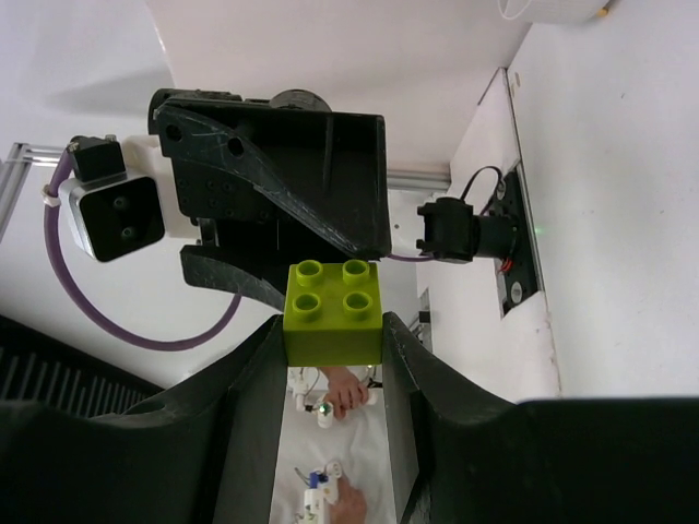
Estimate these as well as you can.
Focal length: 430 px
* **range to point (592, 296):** 0.449 metres.
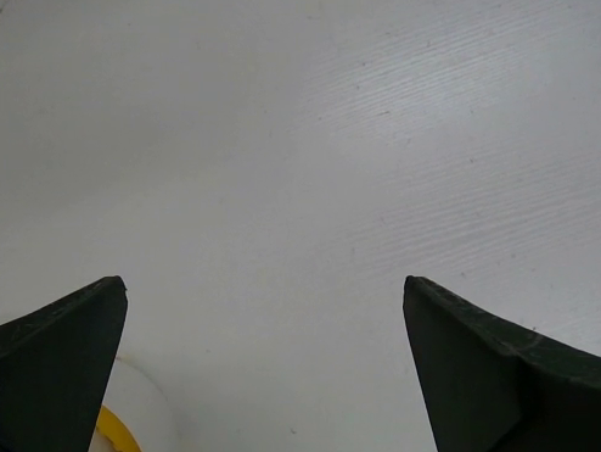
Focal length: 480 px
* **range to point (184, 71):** 0.392 metres.
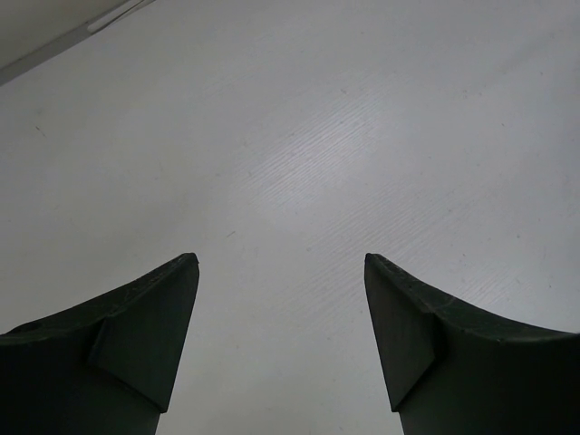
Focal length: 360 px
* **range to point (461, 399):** 0.067 metres.
